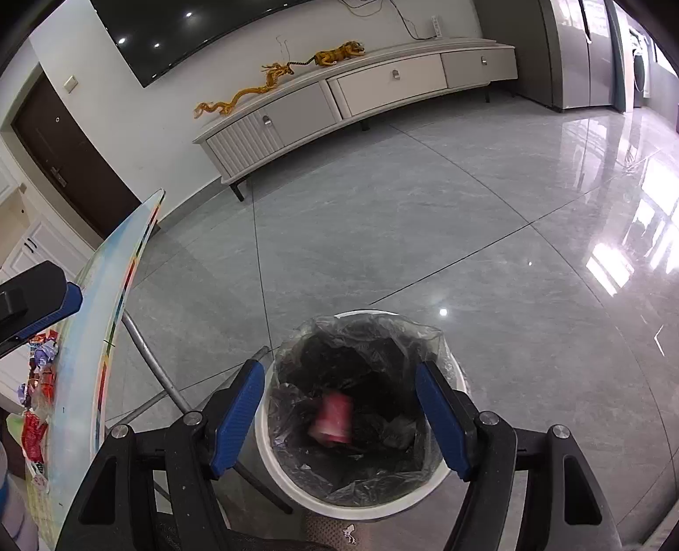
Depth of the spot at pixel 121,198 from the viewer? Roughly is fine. approx. 1700 mm
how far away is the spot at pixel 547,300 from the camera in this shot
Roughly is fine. approx. 490 mm
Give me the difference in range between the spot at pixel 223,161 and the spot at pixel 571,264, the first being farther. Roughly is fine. approx. 574 mm
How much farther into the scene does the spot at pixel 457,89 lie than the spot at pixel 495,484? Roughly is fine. approx. 1055 mm
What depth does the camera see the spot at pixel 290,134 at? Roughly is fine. approx. 1100 mm
